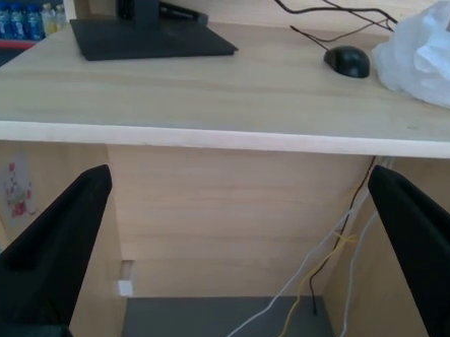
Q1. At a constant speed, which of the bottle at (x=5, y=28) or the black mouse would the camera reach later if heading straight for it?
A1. the bottle

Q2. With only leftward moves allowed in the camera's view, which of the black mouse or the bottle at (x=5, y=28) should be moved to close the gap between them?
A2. the black mouse

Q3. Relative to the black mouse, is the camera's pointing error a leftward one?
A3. yes

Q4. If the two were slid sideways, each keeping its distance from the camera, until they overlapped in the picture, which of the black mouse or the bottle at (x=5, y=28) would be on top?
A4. the black mouse

